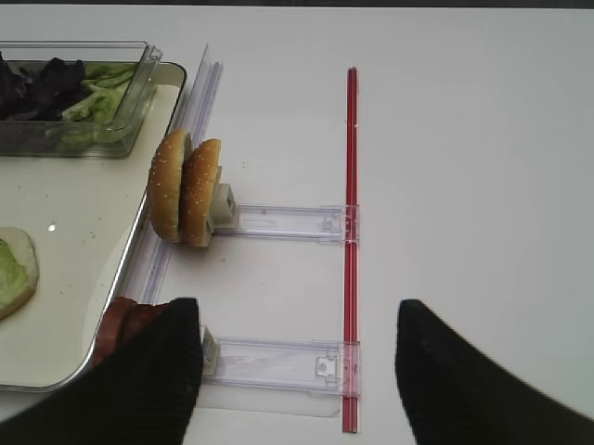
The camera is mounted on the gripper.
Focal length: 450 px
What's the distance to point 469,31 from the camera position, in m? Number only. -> 0.580
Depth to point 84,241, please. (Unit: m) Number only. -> 0.404
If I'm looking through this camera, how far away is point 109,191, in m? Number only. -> 0.438
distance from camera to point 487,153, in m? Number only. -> 0.453
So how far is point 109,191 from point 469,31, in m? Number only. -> 0.472
